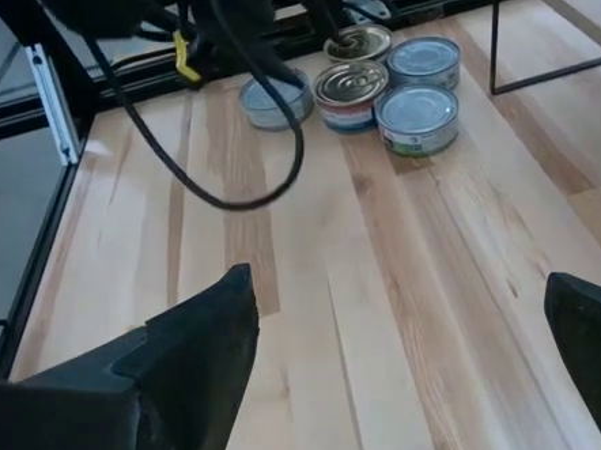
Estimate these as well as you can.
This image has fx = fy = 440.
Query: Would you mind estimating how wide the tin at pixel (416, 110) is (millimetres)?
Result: Probably around 78 millimetres.
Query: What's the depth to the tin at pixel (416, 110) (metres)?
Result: 0.457 metres, roughly.
